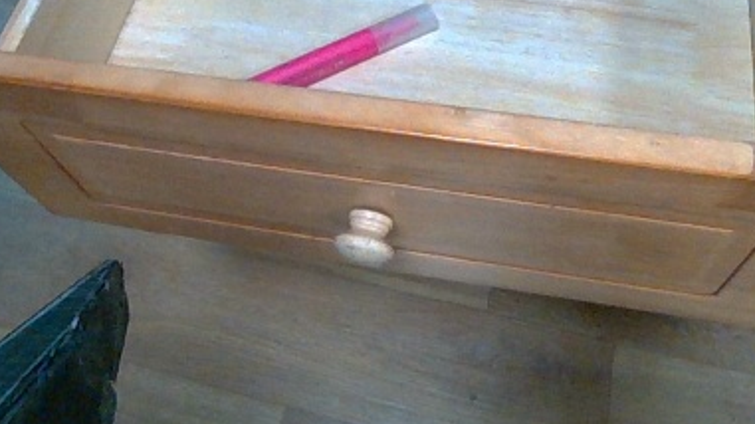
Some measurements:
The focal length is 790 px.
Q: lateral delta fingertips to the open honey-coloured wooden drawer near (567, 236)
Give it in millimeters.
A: 68 millimeters to the right to line up with the open honey-coloured wooden drawer near (567, 236).
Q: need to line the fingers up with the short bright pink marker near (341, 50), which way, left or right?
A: Left, no doubt.
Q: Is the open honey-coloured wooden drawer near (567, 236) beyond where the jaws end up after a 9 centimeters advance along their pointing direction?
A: yes
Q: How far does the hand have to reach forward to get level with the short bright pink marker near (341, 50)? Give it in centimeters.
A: 29.0 centimeters along the approach axis.
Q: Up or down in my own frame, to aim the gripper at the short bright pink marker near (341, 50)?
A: To aim directly at the short bright pink marker near (341, 50), the end effector must shift, in its own frame, down.
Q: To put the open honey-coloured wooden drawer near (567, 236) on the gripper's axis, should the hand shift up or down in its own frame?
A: In the gripper frame, pointing straight at the open honey-coloured wooden drawer near (567, 236) requires the gripper to move down.
